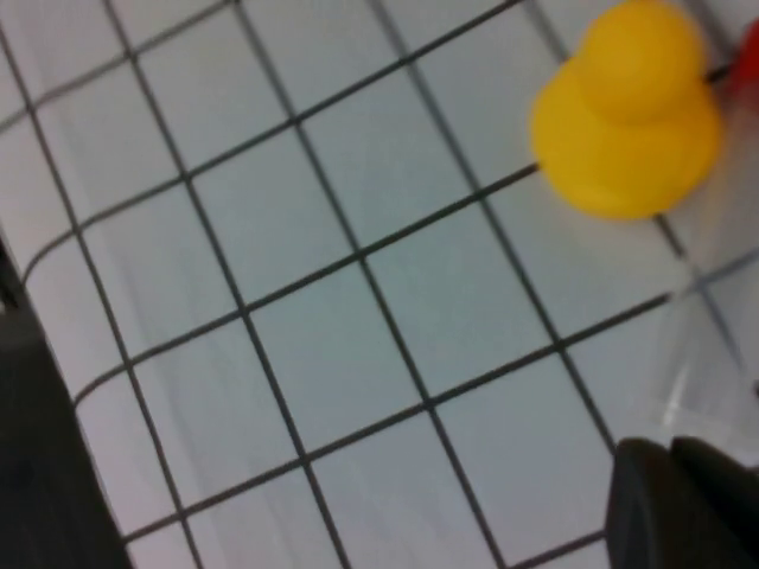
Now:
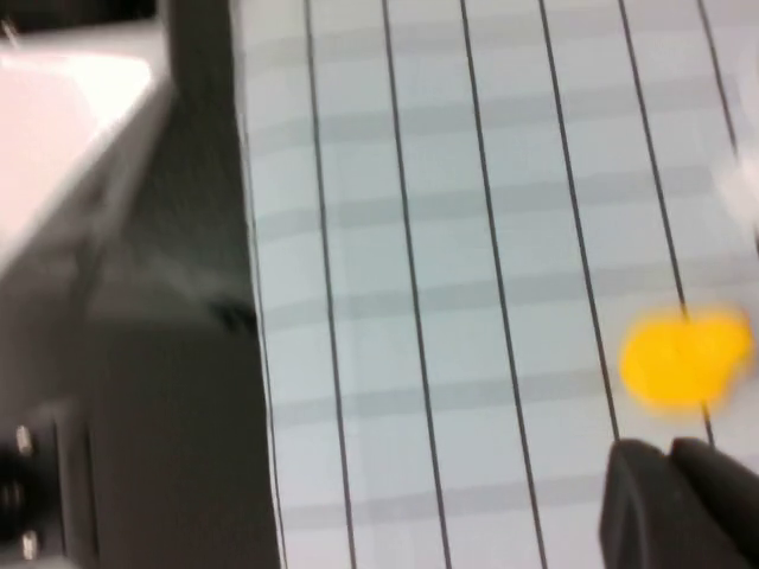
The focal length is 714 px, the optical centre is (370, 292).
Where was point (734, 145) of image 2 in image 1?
out of view
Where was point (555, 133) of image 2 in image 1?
out of view
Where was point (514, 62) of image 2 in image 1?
out of view
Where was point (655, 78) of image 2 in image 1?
out of view
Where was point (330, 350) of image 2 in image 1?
[104, 314]
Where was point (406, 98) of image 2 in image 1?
out of view
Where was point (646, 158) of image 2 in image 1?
out of view
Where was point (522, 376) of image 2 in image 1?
[371, 264]
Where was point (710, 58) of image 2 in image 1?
out of view
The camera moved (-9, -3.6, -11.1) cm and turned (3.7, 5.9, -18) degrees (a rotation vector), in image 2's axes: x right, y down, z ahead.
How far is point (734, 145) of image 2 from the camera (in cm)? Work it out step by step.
In image 1: out of view, so can't triangulate
Depth ≈ 35.3 cm
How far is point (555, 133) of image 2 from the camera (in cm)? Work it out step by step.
In image 1: out of view, so can't triangulate
Depth ≈ 35.6 cm
